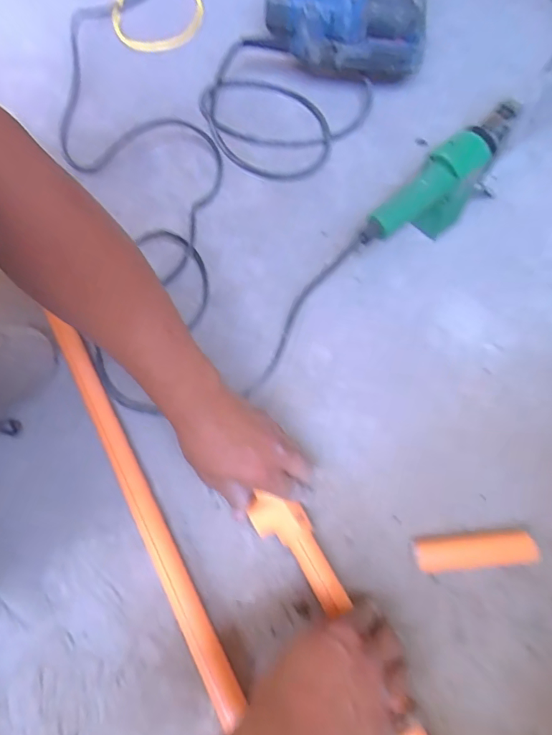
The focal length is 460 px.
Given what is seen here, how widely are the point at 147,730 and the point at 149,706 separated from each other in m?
0.017

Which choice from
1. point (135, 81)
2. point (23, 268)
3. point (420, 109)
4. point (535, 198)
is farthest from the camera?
point (135, 81)

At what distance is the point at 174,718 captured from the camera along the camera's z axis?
0.402 m

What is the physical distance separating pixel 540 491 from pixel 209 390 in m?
0.349

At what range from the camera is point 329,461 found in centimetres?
49.9

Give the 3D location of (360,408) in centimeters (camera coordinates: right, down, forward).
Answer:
(9.5, 4.6, 51.6)

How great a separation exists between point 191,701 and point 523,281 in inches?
22.96

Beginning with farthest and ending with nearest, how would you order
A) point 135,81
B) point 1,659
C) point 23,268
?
point 135,81
point 1,659
point 23,268

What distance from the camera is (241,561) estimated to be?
1.496ft

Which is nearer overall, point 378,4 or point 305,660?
point 305,660

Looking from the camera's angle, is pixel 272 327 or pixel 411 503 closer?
pixel 411 503

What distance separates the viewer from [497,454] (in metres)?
0.482

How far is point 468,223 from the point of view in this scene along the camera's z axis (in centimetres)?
59.3

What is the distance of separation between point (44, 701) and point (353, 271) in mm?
551

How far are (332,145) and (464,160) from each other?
22.1cm

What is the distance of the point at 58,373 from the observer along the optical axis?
0.524 meters

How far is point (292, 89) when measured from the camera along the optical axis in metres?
0.725

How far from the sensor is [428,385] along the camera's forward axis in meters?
0.522

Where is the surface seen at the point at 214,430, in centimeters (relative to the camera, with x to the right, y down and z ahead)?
(-5.4, 5.5, 40.4)

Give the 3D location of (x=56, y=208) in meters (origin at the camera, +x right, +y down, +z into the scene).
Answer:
(-0.137, -0.099, 0.287)

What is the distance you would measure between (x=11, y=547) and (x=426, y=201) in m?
0.577

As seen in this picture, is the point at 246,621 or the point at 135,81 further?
the point at 135,81

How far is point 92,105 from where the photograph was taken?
71.5 cm
